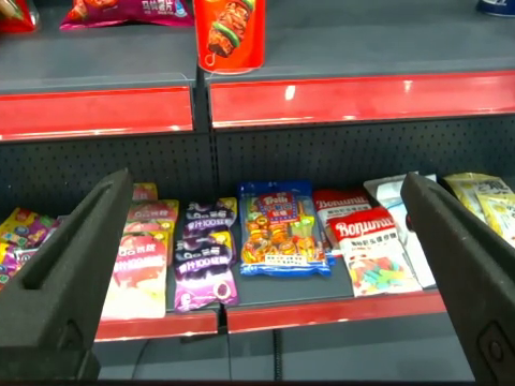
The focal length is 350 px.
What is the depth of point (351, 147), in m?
0.745
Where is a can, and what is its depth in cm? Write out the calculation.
Pixel: (230, 19)
Edge pixels: (196, 36), (264, 36)
Size in the image = 264 - 196 = 68 px
Physical size ~ 6.2 cm
Distance = focal length * physical size / size in the image = 350 * 6.2 / 68 = 31.9 cm
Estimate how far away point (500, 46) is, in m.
0.369
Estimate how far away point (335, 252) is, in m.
0.657
